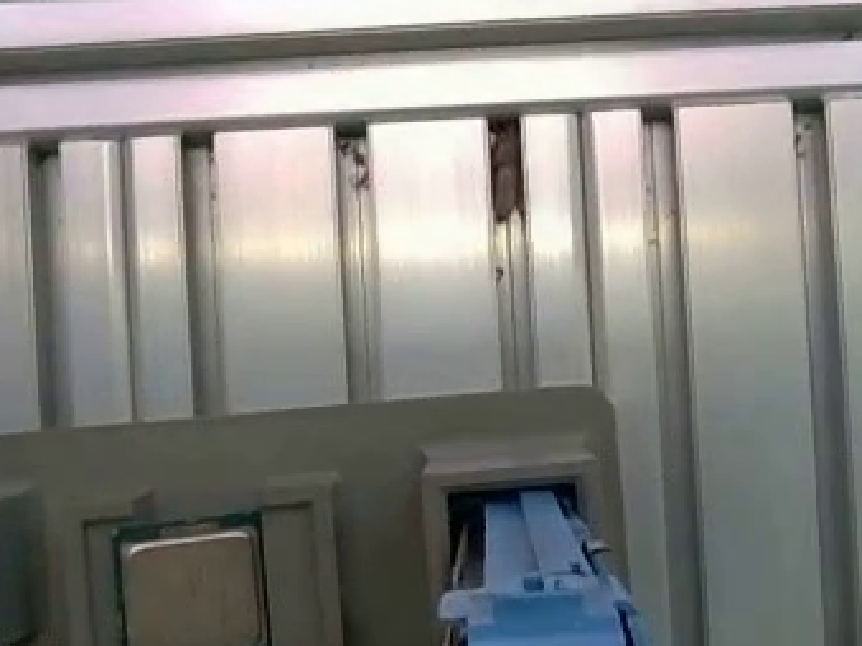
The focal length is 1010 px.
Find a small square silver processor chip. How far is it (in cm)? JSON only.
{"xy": [191, 583], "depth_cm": 24.1}
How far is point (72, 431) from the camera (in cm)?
25.1
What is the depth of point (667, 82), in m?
0.26
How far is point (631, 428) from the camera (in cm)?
26.1
